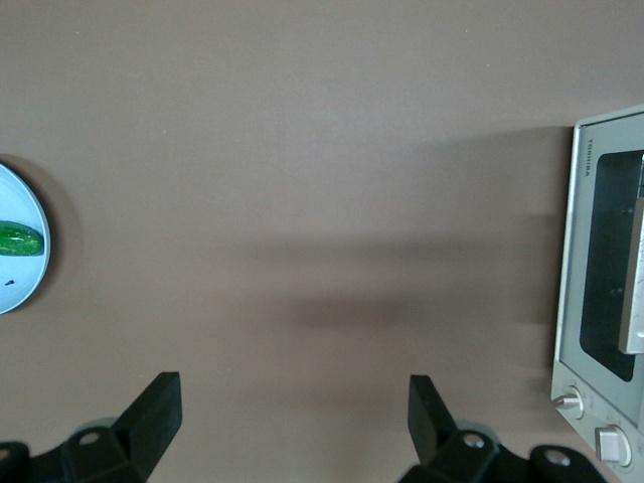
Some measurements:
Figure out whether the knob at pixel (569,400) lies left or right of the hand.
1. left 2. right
2

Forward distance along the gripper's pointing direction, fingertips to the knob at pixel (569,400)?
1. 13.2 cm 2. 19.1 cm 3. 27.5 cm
3

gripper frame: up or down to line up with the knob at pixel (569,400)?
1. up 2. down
2

